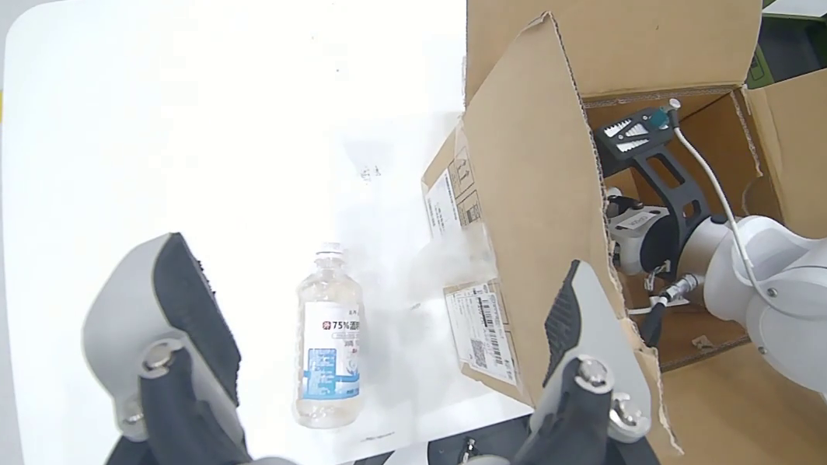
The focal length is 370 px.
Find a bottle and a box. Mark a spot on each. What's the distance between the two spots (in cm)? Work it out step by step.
Bottle: pixel (330, 337), depth ≈ 35.4 cm
Box: pixel (600, 11), depth ≈ 28.0 cm
Difference across the image ≈ 35.0 cm
Depth difference = 35.4 - 28.0 = 7.4 cm
Total distance = sqrt(difference across the image^2 + depth difference^2) = sqrt(35.0^2 + 7.4^2) = 35.8 cm
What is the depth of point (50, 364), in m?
0.366
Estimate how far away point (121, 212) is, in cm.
40.1
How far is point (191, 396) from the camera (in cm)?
7.6
